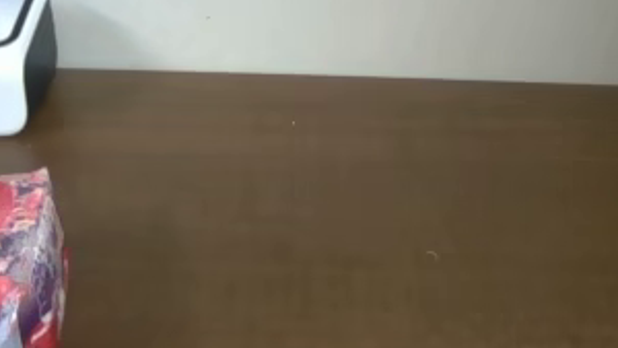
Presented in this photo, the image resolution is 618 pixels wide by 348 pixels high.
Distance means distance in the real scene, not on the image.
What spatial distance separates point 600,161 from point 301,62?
278mm

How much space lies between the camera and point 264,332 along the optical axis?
1.119 ft

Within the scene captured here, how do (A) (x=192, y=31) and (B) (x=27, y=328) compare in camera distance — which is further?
(A) (x=192, y=31)

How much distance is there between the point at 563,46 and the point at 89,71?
0.445m

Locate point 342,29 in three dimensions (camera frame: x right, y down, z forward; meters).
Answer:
(0.032, -0.133, 0.613)

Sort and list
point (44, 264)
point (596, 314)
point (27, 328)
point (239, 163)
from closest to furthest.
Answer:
point (27, 328) < point (44, 264) < point (596, 314) < point (239, 163)

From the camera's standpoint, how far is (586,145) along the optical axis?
52.9 centimetres

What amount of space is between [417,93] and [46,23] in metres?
0.325

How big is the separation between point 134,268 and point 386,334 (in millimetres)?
145

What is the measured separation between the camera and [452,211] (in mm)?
443

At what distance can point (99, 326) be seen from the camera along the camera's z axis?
0.341 metres

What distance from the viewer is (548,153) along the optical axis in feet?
1.695

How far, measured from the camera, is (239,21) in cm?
60.8

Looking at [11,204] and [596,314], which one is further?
[596,314]

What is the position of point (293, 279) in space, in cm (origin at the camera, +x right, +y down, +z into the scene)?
(-0.8, 5.9, 37.7)

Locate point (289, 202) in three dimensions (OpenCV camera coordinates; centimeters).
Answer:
(-1.3, 1.9, 44.4)

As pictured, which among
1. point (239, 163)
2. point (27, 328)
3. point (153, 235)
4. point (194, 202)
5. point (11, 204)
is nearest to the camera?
point (27, 328)

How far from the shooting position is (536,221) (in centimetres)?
43.4

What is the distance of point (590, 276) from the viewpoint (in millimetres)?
387

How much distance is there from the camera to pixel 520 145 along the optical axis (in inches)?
20.68

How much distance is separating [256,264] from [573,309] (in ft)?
0.580

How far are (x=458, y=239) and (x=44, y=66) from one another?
0.367 m
